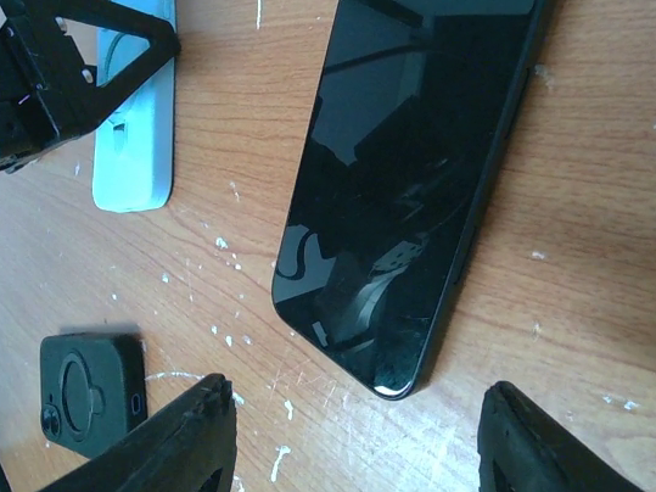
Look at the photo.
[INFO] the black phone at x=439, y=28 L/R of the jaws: Right
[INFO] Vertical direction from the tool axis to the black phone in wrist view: Up
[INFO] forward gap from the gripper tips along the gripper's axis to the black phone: 7 centimeters
